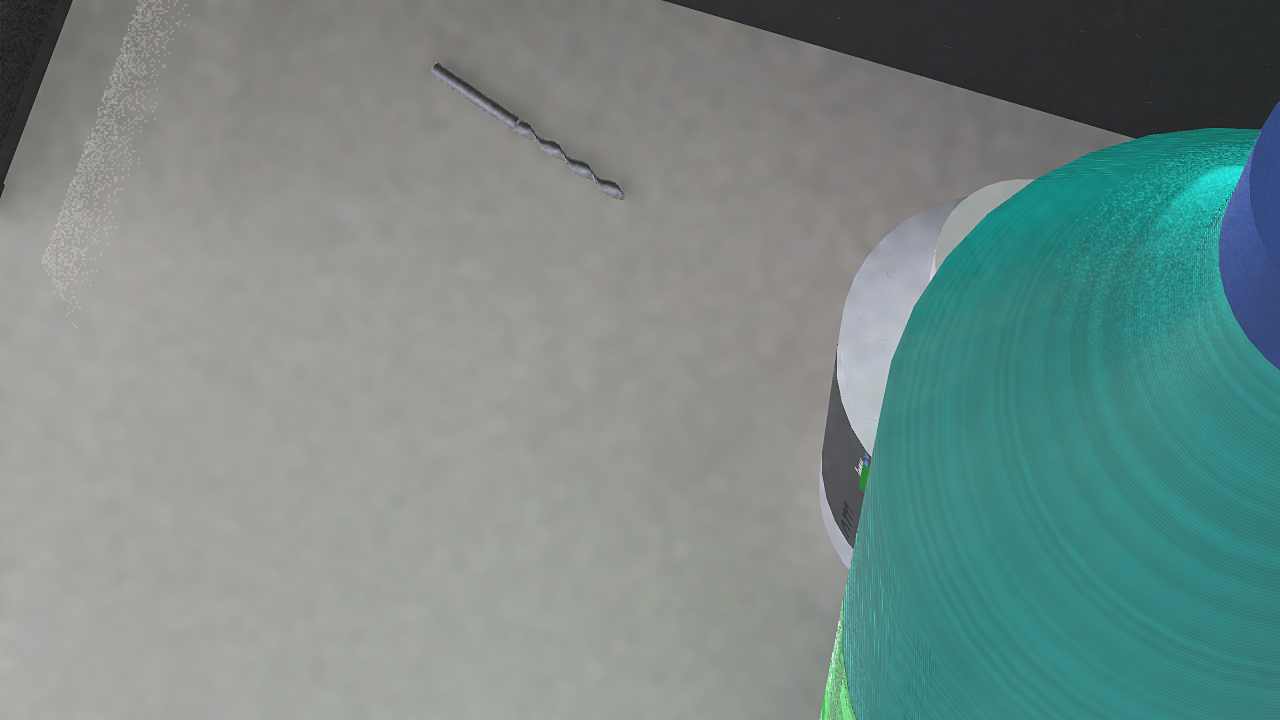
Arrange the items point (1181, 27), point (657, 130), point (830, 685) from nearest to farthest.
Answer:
point (830, 685) → point (1181, 27) → point (657, 130)

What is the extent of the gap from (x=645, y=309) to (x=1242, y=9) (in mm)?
137

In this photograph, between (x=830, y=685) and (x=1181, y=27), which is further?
(x=1181, y=27)

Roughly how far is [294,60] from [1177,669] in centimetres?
35.1

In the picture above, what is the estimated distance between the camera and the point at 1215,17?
0.542 metres

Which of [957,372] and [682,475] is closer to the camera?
[957,372]

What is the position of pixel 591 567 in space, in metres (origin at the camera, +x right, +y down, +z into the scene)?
(-0.010, 0.042, 0.567)

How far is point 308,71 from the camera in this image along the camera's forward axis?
1.994 ft

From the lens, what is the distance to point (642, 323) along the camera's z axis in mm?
586

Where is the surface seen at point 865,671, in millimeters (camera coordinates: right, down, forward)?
(30, 42, 375)

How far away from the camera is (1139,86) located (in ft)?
1.894

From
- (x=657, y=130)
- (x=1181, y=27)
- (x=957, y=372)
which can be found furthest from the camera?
(x=657, y=130)

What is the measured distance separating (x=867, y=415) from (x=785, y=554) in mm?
85

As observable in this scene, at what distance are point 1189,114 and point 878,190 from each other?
0.067 metres

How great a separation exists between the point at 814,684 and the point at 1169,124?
14.1 centimetres

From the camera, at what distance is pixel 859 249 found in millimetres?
591

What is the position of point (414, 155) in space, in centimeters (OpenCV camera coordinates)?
(-4.8, -4.4, 60.0)

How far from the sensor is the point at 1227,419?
278 millimetres

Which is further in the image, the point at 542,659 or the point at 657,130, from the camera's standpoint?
the point at 657,130

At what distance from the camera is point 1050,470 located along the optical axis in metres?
0.299

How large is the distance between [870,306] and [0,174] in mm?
209

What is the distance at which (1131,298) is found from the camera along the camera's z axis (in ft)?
0.949

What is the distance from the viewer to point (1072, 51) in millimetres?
573
